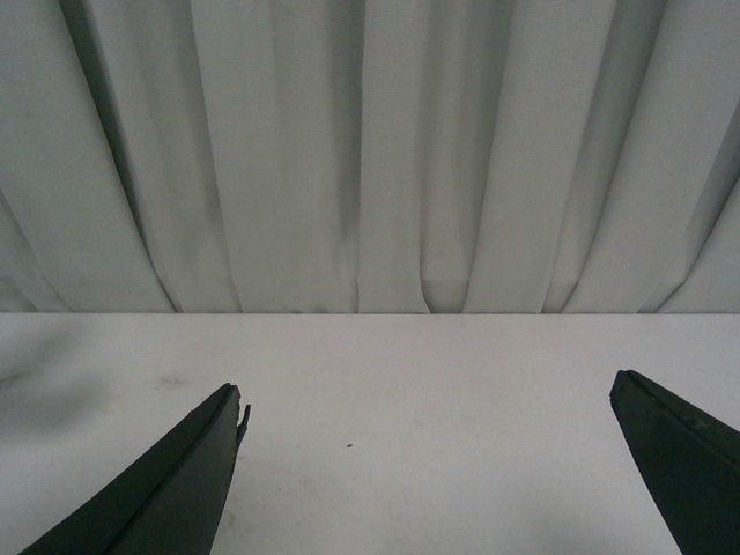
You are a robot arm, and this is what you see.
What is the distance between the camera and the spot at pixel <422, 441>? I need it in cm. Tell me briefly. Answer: Maybe 41.6 cm.
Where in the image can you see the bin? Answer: I don't see any bin in this image.
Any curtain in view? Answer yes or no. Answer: yes
